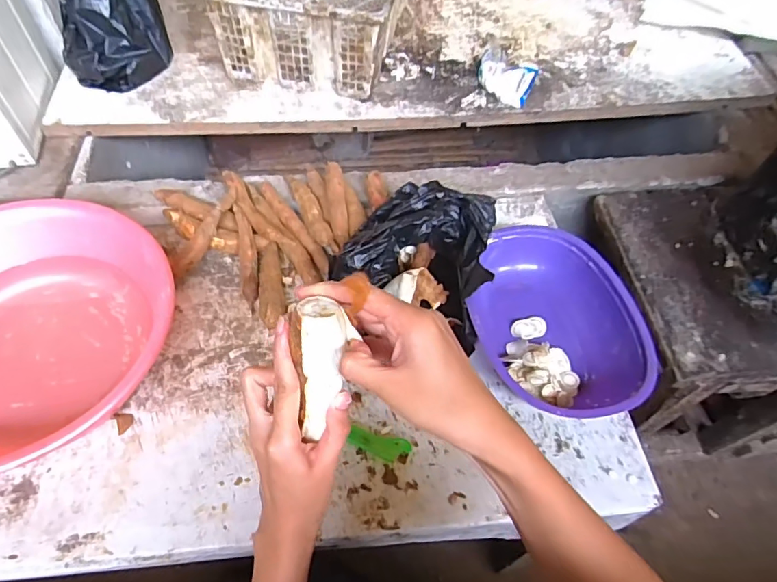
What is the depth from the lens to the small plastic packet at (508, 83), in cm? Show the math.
Edges: (478, 63), (535, 82)
Physical size across the view ≈ 11.5 cm
Apparent size = √((535 − 478)² + (82 − 63)²) = 60 px
Focal length ≈ 480 px
Distance from the camera = focal length × physical size / apparent size = 480 × 11.5 / 60 = 92.0 cm
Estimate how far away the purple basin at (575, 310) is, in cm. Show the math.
Edges: (473, 326), (648, 327)
Physical size across the view ≈ 24.7 cm
Apparent size = √((648 − 473)² + (327 − 326)²) = 175 px
Distance from the camera = focal length × physical size / apparent size = 480 × 24.7 / 175 = 67.7 cm
